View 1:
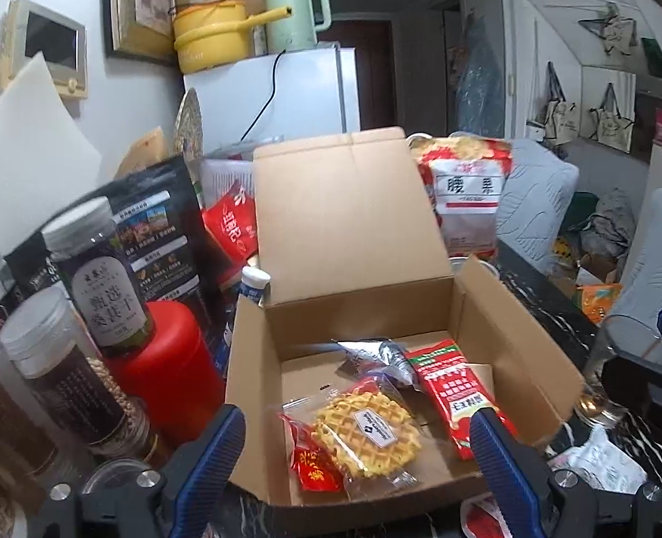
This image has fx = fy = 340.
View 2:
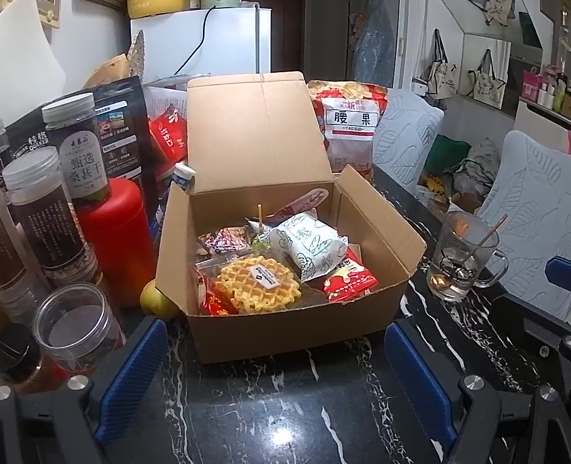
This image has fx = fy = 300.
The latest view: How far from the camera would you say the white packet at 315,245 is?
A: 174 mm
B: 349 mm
B: 349 mm

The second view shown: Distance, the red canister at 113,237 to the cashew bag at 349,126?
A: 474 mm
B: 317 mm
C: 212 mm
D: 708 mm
A: 474 mm

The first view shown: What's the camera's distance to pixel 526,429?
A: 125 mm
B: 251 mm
B: 251 mm

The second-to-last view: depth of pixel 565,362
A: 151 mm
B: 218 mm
B: 218 mm

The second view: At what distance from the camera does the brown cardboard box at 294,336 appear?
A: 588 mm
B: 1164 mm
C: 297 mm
C: 297 mm

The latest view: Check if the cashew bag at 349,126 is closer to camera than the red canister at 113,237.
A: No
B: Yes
A: No

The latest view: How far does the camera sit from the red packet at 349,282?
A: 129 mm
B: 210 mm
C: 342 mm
C: 342 mm

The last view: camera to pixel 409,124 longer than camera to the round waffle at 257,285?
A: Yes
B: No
A: Yes

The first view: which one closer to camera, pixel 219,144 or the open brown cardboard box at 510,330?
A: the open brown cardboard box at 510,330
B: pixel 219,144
A: the open brown cardboard box at 510,330

